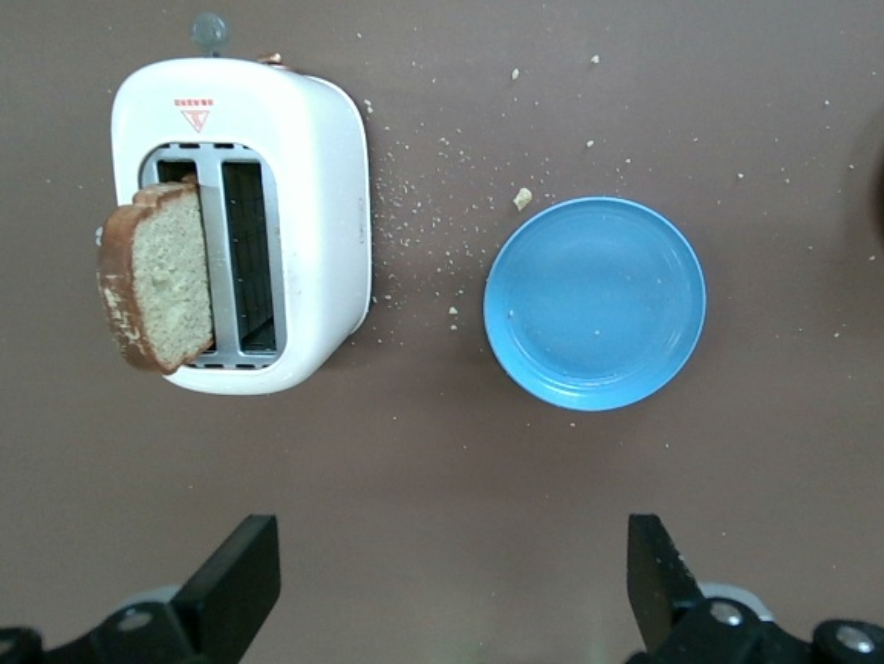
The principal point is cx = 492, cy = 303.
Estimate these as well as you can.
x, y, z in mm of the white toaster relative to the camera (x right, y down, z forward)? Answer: -136, -103, 363
